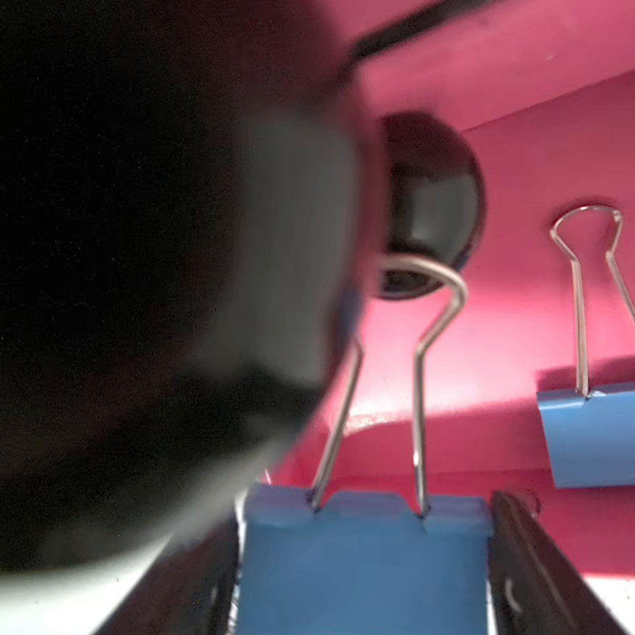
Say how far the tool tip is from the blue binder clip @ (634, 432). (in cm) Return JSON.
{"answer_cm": 9.4}

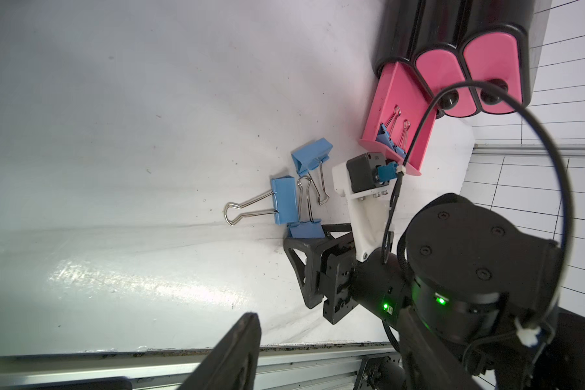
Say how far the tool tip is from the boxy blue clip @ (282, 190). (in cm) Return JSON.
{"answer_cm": 17.1}

